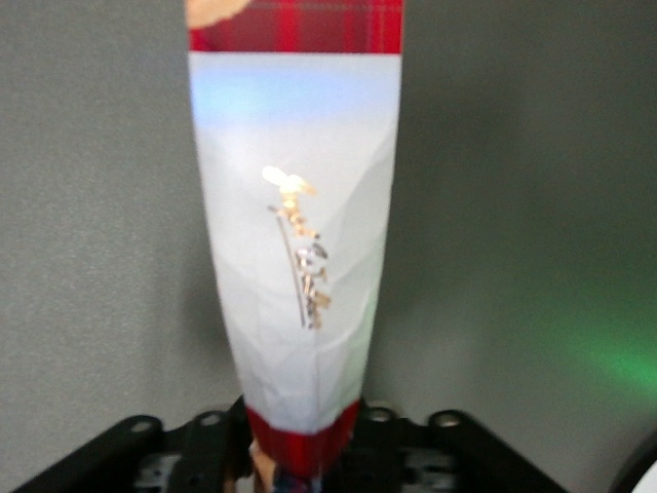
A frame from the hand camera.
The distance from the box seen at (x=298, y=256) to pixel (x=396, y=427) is 2.6 inches.
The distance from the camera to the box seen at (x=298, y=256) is 2.9 inches.
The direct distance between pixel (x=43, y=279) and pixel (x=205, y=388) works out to 2.9 inches.
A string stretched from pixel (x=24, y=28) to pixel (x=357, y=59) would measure 4.9 inches.
